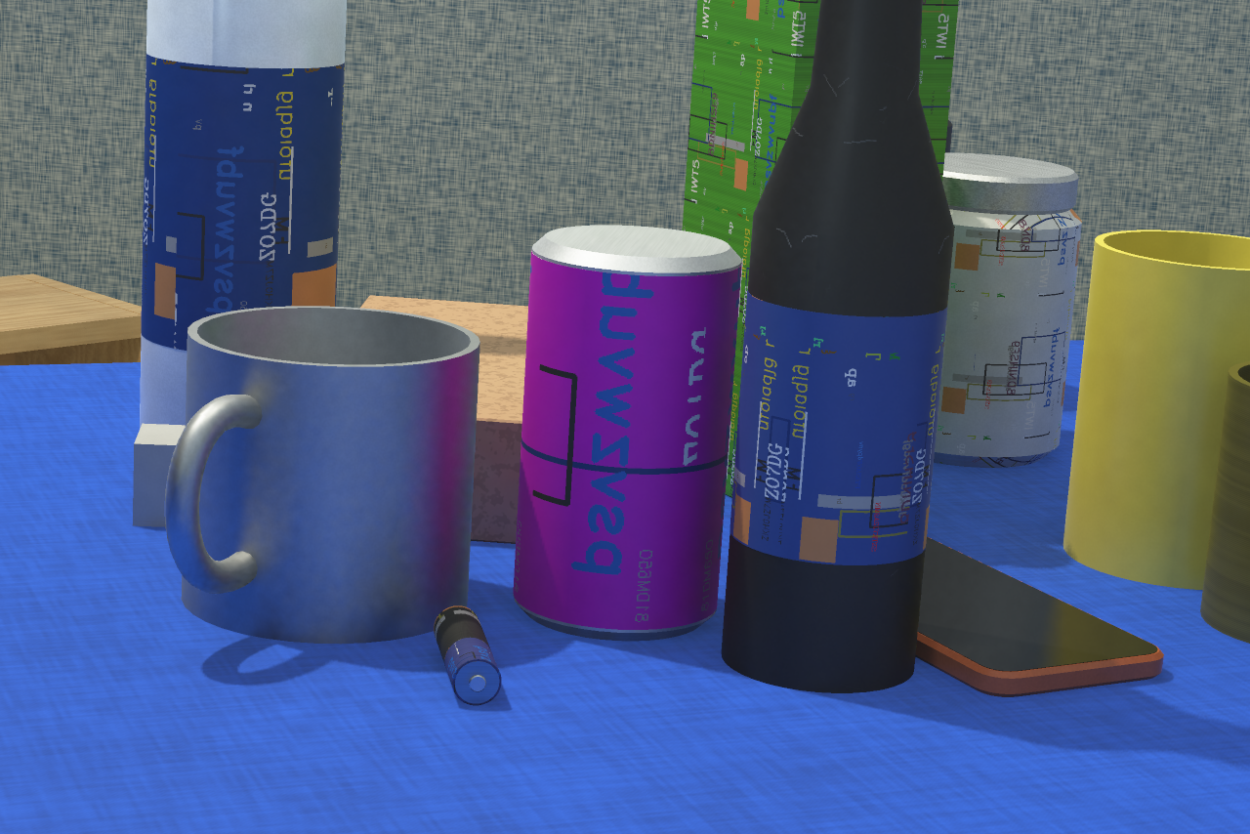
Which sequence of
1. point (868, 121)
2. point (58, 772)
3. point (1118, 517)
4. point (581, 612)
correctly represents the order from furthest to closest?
1. point (1118, 517)
2. point (581, 612)
3. point (868, 121)
4. point (58, 772)

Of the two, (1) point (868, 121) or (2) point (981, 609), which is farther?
(2) point (981, 609)

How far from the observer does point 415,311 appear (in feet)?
3.55

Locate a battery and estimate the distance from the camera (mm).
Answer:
(467, 655), 750 mm

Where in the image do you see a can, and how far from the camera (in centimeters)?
[625,430], 79.6 centimeters

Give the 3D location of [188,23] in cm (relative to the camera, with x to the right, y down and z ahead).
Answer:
(-16.3, -14.7, 97.3)

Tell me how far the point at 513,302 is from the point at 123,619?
10.237 feet

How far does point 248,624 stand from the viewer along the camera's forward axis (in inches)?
31.44

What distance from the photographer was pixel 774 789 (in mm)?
701

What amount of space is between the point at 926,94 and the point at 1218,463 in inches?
7.33

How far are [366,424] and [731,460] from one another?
23.9 cm

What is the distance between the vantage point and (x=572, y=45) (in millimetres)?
3829

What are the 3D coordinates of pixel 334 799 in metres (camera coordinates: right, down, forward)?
(-0.075, 0.099, 0.675)

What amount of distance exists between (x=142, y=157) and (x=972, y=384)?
2967 mm

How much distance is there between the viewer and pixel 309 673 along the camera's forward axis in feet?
2.52

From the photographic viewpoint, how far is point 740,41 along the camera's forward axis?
96.6cm

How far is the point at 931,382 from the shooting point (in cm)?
77.2

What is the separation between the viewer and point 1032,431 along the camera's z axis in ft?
3.48

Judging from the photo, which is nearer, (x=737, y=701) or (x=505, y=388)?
(x=737, y=701)
